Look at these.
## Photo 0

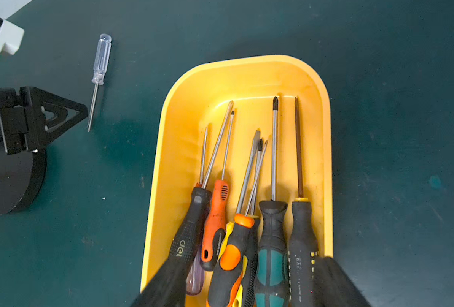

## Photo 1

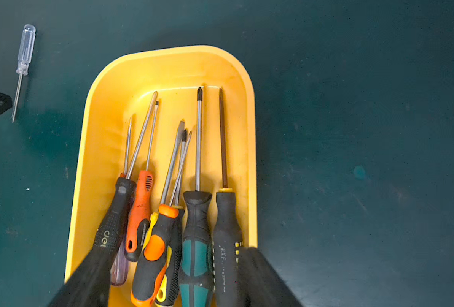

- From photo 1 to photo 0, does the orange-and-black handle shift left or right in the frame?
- right
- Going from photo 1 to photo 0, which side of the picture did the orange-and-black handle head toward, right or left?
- right
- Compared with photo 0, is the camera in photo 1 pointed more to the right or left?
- right
